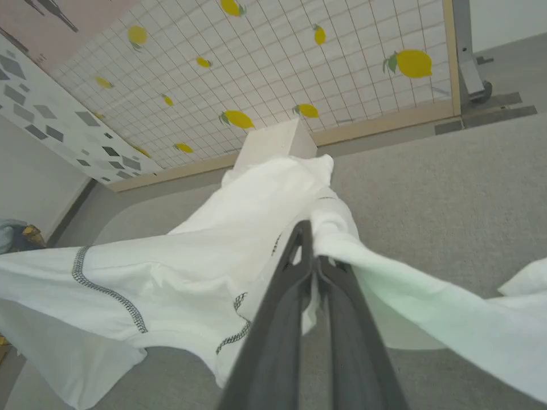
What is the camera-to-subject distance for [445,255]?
239 millimetres

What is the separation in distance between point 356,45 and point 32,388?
37.08 inches

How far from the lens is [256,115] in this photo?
98.7cm

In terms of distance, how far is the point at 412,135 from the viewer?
0.808 meters

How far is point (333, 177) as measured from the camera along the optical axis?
0.377 m

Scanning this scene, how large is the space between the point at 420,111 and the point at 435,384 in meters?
0.795

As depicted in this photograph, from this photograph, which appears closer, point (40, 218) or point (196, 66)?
point (196, 66)

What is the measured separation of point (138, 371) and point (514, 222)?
1.439 feet

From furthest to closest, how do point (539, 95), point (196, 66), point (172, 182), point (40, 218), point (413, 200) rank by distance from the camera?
point (40, 218)
point (172, 182)
point (196, 66)
point (539, 95)
point (413, 200)

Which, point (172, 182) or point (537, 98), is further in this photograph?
point (172, 182)

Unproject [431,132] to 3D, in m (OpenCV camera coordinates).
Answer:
(0.463, -0.214, 0.780)

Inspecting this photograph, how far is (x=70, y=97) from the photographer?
1.158 metres

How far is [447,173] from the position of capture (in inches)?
11.47

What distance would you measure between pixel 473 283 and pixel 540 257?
2.22 inches

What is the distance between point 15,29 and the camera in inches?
37.30

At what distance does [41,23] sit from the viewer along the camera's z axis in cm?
90.3

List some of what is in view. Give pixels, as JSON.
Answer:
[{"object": "garment", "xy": [213, 261]}]

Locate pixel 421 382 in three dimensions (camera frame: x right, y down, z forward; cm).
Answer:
(10.9, 13.2, 19.6)
